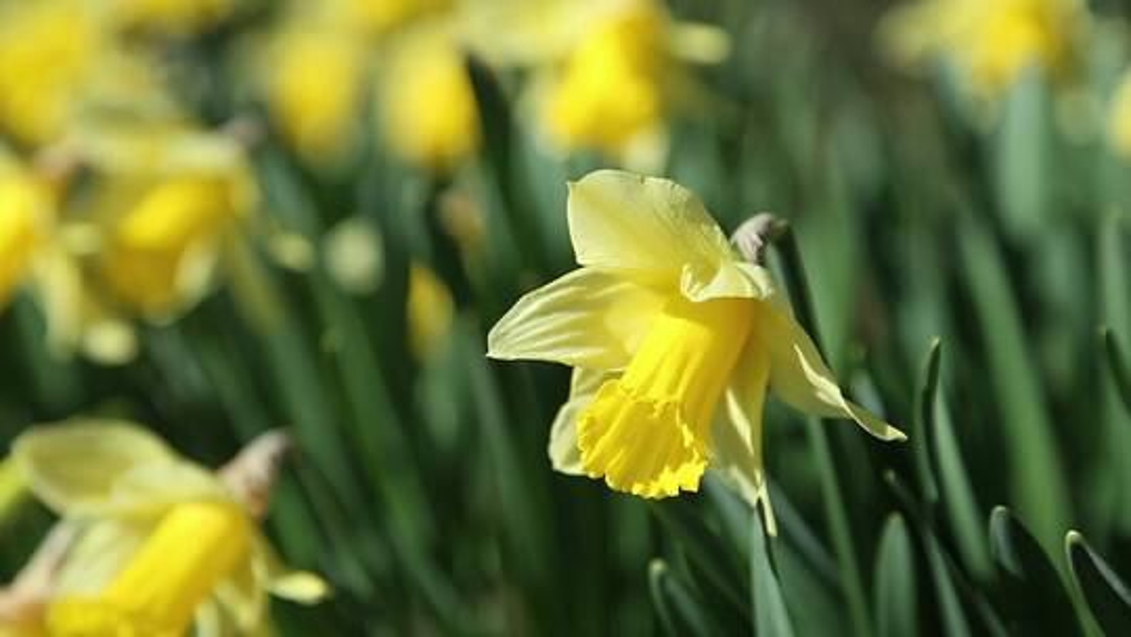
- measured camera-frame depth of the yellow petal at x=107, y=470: 496 millimeters
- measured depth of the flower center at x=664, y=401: 409 millimeters
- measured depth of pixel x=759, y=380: 423 millimeters
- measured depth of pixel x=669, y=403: 410 millimeters
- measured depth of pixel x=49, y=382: 645 millimeters
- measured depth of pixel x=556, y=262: 566 millimeters
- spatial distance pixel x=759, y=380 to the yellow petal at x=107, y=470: 151 millimeters
